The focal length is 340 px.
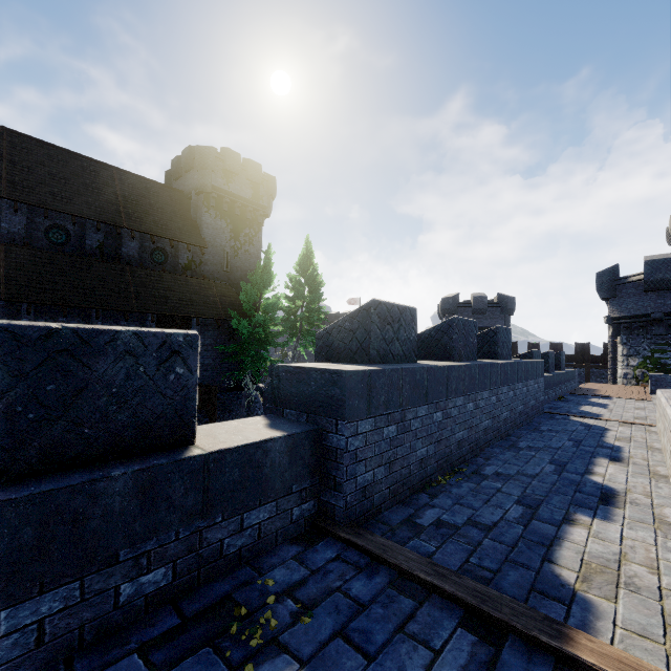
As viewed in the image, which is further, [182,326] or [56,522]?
[182,326]

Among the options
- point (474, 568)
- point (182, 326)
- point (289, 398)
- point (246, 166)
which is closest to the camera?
point (474, 568)

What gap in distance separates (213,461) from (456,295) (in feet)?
114

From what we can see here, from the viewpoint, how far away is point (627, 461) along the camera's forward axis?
6.10 meters

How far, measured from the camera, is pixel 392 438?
418cm

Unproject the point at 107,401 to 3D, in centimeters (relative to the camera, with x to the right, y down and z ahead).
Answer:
(-166, 48, 244)

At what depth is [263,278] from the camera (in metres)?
24.6

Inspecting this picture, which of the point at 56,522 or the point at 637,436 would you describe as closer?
the point at 56,522

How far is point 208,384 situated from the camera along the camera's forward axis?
2281cm

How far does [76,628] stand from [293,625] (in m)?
1.35

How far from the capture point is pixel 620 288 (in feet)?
72.7

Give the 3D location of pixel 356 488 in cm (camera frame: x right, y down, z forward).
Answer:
(23, 166, 364)

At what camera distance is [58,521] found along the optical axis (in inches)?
79.4

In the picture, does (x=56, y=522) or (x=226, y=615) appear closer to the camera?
(x=56, y=522)

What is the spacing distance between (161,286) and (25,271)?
703 centimetres

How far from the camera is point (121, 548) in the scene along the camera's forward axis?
2258 millimetres

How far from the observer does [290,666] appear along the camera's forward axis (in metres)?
2.03

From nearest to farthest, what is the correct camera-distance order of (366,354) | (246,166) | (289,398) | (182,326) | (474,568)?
(474,568)
(289,398)
(366,354)
(182,326)
(246,166)

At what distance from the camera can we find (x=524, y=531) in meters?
3.62

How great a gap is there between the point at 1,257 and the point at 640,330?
37.2 m

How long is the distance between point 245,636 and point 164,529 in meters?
0.91

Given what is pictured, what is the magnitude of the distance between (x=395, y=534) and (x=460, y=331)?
16.1 feet

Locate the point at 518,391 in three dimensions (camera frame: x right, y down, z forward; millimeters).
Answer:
(4669, 1432, 8562)
